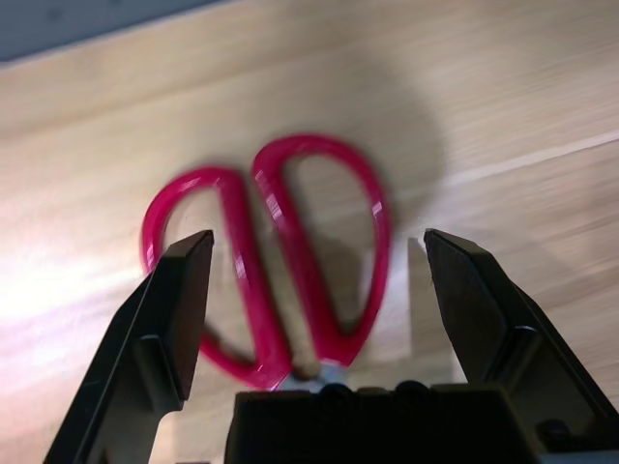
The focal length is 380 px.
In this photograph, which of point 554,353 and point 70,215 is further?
point 70,215

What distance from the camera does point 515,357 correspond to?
0.266 ft

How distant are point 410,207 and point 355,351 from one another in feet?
0.181

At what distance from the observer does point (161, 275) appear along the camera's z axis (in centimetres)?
10.0

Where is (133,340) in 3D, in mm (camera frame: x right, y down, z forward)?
(-38, 23, 82)

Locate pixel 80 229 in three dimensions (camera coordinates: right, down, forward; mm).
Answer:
(-90, -2, 148)

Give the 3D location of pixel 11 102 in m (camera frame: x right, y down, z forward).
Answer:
(-0.117, -0.052, 0.149)

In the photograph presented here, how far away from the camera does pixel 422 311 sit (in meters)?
0.135

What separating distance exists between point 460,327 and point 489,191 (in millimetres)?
57

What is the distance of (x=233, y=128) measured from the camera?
0.145 metres

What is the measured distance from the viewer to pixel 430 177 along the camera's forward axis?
136 millimetres

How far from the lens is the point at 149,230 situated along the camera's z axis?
5.53 inches

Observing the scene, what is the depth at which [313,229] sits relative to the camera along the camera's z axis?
0.143m

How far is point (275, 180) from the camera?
140 millimetres

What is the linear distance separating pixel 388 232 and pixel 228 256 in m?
0.060

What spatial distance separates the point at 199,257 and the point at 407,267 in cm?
7.2

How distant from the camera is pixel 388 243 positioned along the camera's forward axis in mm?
136

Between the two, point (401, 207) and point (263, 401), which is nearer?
point (263, 401)

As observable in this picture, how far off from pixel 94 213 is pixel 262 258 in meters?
0.069

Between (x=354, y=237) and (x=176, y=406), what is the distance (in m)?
0.080

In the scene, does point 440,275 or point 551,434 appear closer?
point 551,434
